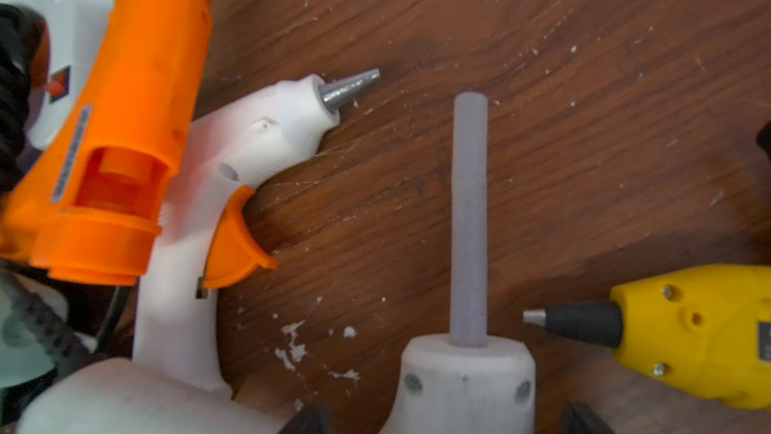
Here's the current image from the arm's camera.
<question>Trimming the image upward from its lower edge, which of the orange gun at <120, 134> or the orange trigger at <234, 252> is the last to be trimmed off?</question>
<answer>the orange gun</answer>
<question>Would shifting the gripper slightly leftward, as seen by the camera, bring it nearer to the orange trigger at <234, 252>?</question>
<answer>yes</answer>
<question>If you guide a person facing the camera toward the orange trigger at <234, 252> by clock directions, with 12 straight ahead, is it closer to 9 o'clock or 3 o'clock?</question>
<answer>3 o'clock</answer>
